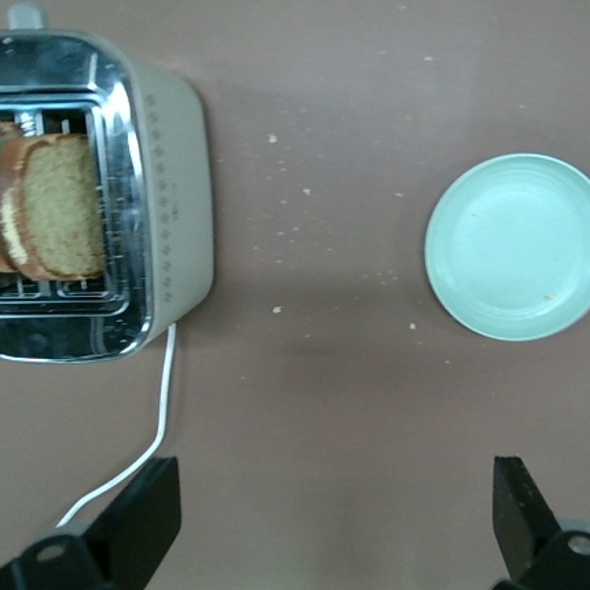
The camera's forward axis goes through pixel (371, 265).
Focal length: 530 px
I'm trying to figure out where the bread slice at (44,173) is compared to the tips of the gripper fingers. Can you give me x, y, z in cm? The axes follow the camera: x right, y down, z forward.
=> (-21.5, -12.5, 20.0)
Relative to the camera, where is the toaster? Axes are x right, y down, z forward; units are cm.
=> (-23.9, -13.5, 37.3)
